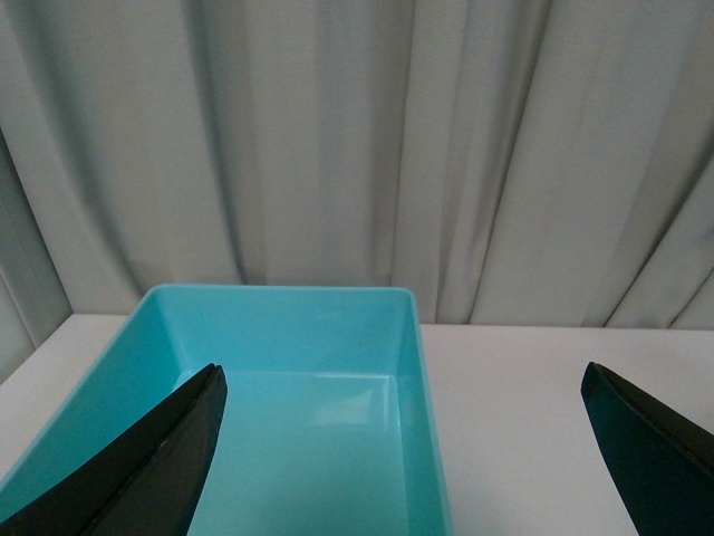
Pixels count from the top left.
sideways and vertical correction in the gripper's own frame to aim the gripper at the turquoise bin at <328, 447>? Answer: 3.3 cm left; 24.9 cm down
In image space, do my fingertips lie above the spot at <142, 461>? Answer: Yes
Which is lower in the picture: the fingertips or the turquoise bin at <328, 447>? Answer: The turquoise bin at <328, 447>
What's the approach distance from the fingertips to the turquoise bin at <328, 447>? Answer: Approx. 17.8 cm
